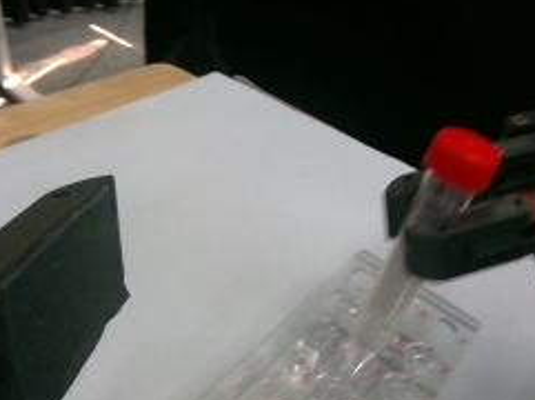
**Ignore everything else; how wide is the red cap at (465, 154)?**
2.1 centimeters

